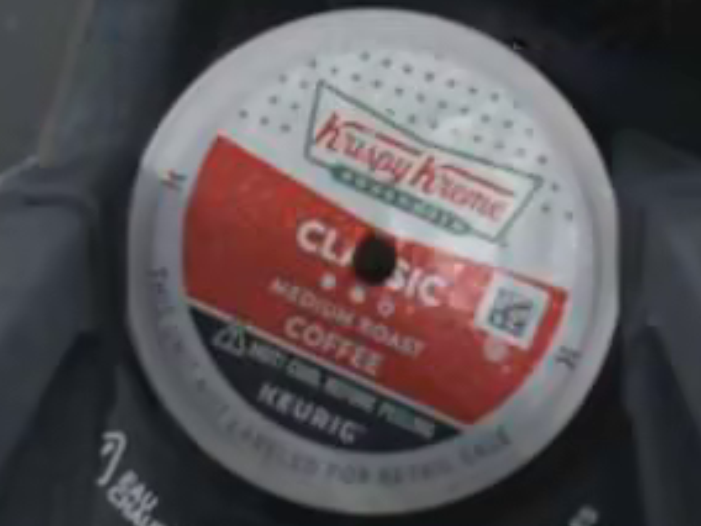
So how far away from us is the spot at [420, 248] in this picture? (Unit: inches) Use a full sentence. The distance from the camera to the spot at [420, 248] is 4.8 inches.
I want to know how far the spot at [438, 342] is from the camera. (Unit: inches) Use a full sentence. In this image, the depth of the spot at [438, 342] is roughly 4.8 inches.
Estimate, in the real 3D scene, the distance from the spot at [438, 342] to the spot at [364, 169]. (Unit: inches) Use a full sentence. The vector from the spot at [438, 342] to the spot at [364, 169] has a length of 0.6 inches.
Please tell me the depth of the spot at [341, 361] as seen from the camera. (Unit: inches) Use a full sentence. Looking through the camera, the spot at [341, 361] is about 4.9 inches away.
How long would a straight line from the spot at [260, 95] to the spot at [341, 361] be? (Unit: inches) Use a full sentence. Between the spot at [260, 95] and the spot at [341, 361], the distance is 0.9 inches.
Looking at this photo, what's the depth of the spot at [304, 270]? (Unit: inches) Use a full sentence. The spot at [304, 270] has a depth from the camera of 4.8 inches.
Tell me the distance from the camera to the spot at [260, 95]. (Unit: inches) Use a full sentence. From the look of it, the spot at [260, 95] is 4.8 inches from the camera.
